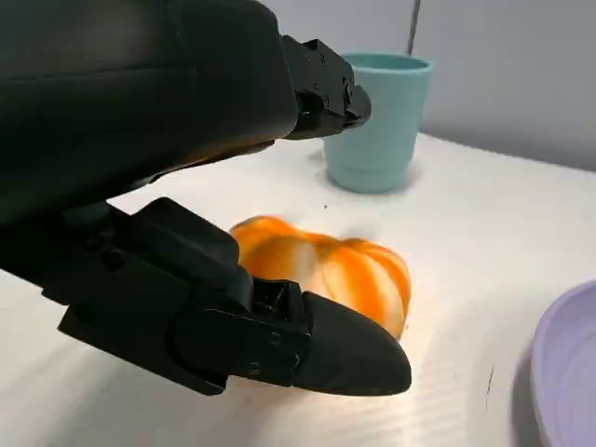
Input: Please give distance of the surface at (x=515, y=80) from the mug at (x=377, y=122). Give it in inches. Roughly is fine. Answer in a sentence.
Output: The mug at (x=377, y=122) lies at a distance from the surface at (x=515, y=80) of about 8 inches.
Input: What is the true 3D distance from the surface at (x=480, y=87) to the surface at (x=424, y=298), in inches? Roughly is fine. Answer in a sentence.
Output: The actual distance between the surface at (x=480, y=87) and the surface at (x=424, y=298) is close to 11 inches.
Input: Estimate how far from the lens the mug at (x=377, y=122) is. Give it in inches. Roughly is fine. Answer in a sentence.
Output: Relative to the camera, the mug at (x=377, y=122) sits at a depth of 10 inches.
